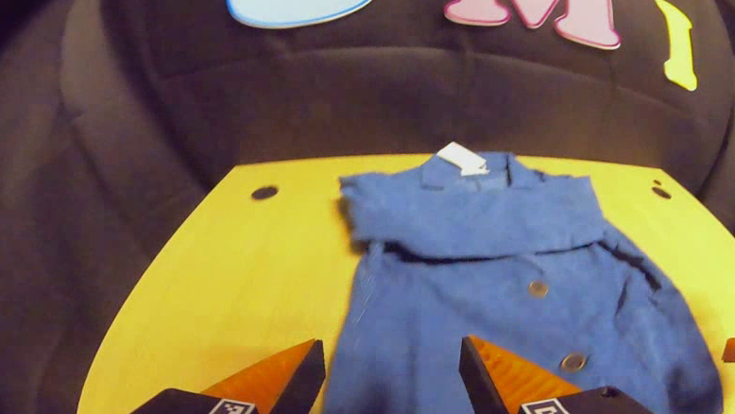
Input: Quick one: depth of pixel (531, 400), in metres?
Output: 0.069
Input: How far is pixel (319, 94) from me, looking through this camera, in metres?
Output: 0.556
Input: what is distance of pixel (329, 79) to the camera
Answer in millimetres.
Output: 537
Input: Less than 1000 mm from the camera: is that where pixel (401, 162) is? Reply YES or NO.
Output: YES
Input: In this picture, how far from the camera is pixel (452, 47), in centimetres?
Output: 49.3
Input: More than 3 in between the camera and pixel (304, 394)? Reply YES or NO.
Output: YES
